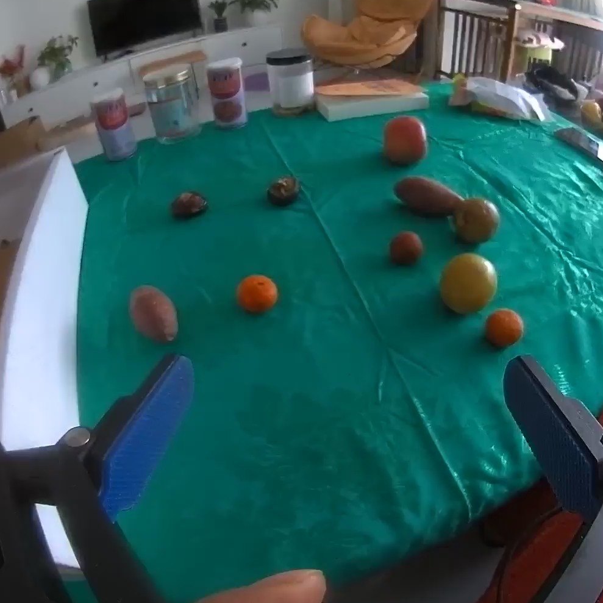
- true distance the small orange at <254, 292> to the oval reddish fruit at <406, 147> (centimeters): 28.6
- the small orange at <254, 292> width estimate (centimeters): 3.5
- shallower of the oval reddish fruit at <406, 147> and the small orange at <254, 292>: small orange
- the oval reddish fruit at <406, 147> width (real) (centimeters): 5.7
